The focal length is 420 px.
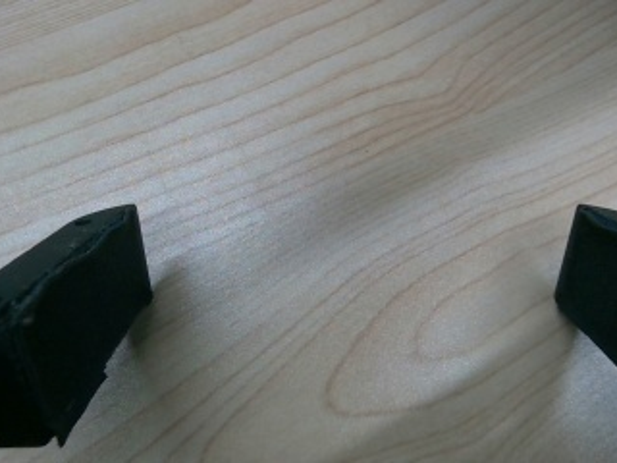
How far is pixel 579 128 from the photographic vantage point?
0.111 metres

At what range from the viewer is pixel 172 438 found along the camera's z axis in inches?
3.35

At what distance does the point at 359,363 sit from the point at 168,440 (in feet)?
0.137

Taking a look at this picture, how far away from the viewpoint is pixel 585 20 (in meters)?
0.125

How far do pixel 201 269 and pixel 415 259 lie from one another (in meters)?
0.050

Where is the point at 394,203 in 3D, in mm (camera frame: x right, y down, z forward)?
(21, -7, 104)

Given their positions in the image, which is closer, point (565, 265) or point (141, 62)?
point (565, 265)

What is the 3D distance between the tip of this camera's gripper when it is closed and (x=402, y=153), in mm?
23

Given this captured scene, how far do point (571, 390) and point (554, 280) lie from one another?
2.4cm

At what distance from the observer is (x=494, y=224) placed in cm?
10.1

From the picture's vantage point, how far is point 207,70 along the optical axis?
12.1cm

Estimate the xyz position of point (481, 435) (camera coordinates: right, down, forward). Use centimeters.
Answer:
(3.5, 4.1, 8.3)

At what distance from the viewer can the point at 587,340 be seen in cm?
9.0

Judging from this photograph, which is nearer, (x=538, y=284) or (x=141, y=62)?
(x=538, y=284)

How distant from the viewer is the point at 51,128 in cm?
11.5

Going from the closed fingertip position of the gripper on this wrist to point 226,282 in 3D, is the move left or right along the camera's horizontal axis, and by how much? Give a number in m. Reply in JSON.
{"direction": "left", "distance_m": 0.028}

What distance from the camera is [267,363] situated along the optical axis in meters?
0.090

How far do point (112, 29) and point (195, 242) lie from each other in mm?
76

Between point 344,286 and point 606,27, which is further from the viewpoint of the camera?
point 606,27

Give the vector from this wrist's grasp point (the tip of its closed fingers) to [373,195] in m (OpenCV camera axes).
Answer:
(0.007, -0.004, -0.003)

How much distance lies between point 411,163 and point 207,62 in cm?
6.6

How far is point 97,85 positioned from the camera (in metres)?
0.120

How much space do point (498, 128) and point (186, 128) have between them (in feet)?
0.277

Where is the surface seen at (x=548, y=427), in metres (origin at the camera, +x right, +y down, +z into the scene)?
(0.049, 0.040, 0.083)

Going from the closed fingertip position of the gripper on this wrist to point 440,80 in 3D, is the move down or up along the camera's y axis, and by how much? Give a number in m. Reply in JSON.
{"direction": "up", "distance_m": 0.039}
